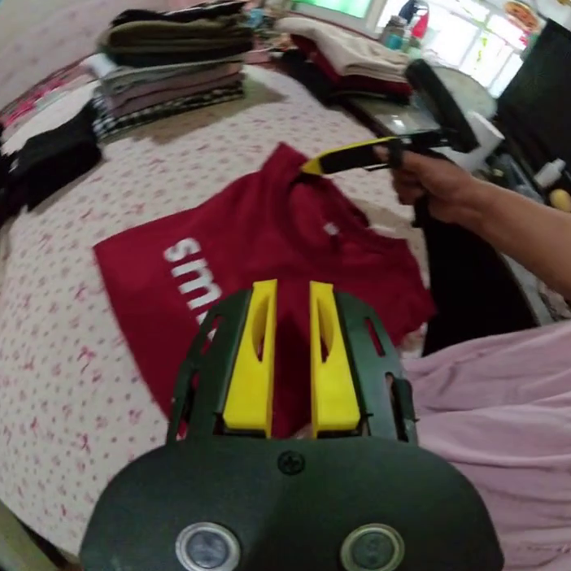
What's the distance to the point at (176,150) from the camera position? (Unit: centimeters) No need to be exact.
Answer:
Looks like 34 cm.
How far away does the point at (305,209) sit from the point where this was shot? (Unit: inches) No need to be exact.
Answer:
The point at (305,209) sits about 11 in away.
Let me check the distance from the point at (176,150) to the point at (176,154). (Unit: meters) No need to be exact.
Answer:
Best guess: 0.01 m.
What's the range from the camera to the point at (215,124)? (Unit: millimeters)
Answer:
The depth is 388 mm.
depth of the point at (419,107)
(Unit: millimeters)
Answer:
About 553 mm from the camera.
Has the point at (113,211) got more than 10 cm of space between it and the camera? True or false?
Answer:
true
